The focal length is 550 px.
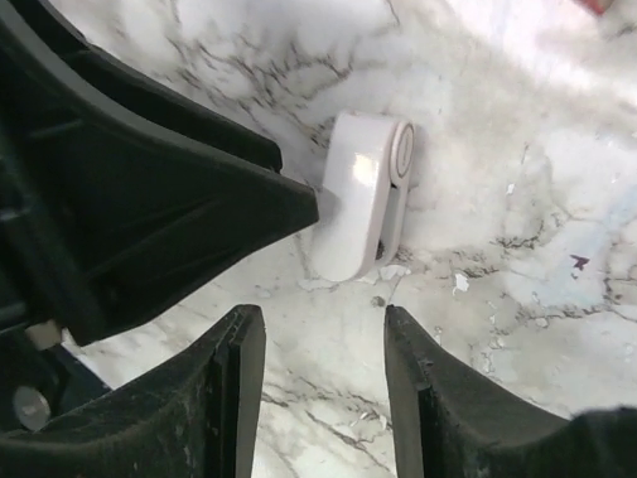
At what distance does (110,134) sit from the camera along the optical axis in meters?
0.142

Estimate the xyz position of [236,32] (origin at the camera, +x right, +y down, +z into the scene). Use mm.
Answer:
(-37, -93, 248)

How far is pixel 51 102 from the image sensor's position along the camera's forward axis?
0.434 ft

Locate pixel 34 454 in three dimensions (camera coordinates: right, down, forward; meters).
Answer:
(-0.023, 0.017, 0.044)

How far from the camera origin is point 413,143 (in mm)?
219

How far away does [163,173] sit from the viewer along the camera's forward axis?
0.511ft

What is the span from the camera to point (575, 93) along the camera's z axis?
19.5 cm

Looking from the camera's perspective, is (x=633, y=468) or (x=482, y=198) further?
(x=482, y=198)

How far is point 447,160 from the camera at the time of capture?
21.9 centimetres

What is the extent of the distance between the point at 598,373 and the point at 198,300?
189 mm

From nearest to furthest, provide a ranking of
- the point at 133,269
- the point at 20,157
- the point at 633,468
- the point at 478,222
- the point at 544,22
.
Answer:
the point at 633,468 < the point at 20,157 < the point at 133,269 < the point at 544,22 < the point at 478,222

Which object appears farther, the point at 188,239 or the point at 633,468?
the point at 188,239

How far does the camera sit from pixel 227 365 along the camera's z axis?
104 millimetres

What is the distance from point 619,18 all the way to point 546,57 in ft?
0.086

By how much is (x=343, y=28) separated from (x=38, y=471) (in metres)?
0.213

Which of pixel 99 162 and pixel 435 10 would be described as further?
pixel 435 10

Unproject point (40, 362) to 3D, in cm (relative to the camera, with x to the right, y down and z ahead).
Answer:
(-16.4, 7.3, 32.9)

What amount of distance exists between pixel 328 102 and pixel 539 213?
0.098 metres

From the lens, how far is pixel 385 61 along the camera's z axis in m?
0.223

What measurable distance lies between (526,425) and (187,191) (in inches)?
4.73

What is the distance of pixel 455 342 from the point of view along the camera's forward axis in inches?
9.08

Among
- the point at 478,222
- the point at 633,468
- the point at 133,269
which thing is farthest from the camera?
the point at 478,222

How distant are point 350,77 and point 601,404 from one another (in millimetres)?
167
